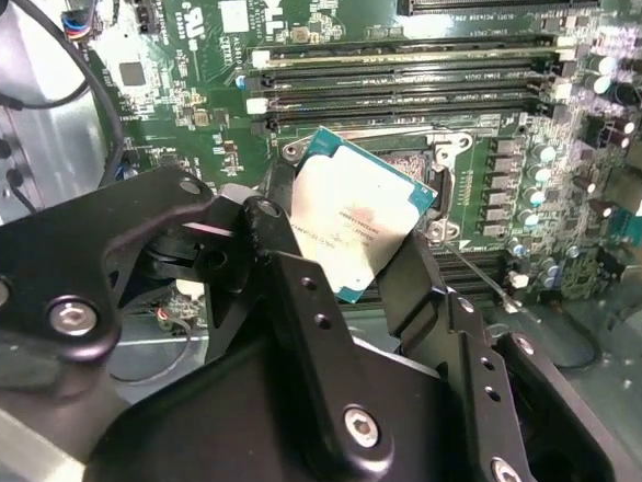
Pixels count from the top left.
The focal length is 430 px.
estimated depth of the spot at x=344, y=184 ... 13.8cm
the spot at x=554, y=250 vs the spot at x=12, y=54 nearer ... the spot at x=12, y=54
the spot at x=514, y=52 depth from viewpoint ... 21.4cm
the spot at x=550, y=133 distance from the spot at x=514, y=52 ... 5.3cm
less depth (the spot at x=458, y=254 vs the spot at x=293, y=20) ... the spot at x=293, y=20
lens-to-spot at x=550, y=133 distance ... 24.0cm
